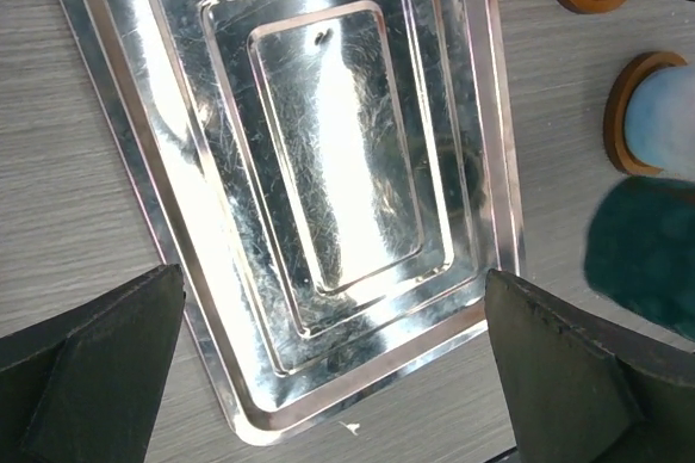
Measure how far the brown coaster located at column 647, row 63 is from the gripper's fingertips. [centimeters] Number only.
41.0
